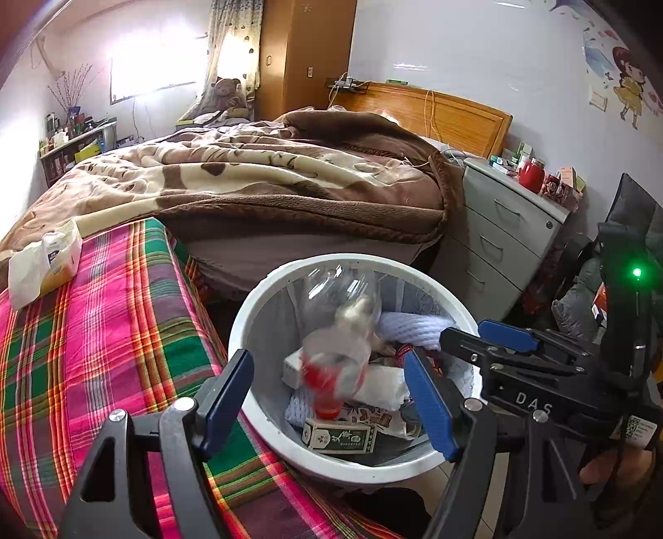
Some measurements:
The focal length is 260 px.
Of the point at (x=198, y=103) and the point at (x=241, y=328), the more remote from the camera is the point at (x=198, y=103).
The point at (x=501, y=249) is at a depth of 703 mm.
From where the picture was taken, the point at (x=245, y=97) is about 1858 mm away.
